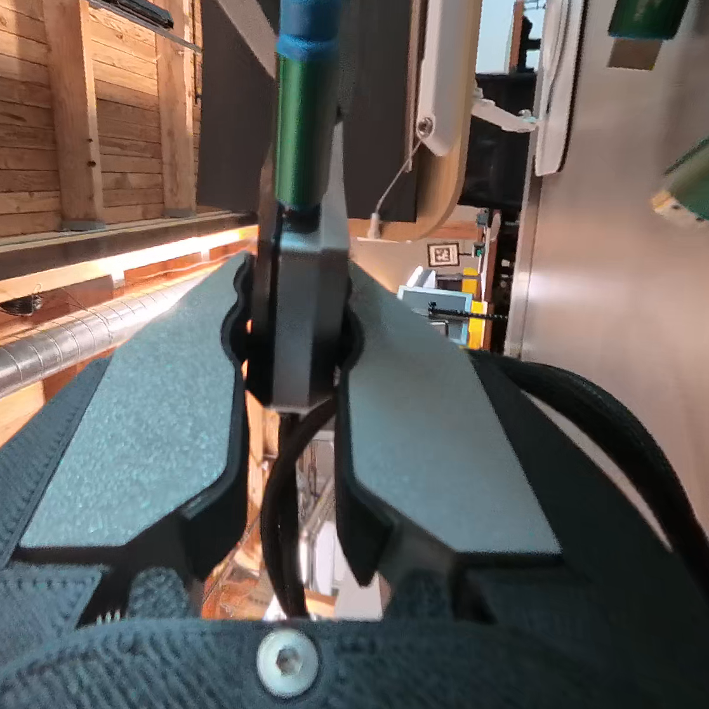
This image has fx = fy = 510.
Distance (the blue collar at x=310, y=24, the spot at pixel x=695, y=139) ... 0.14 meters
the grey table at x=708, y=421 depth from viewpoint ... 0.14 meters
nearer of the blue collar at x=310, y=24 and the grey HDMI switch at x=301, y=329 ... the blue collar
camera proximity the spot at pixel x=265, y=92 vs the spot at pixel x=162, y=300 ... the spot at pixel x=265, y=92
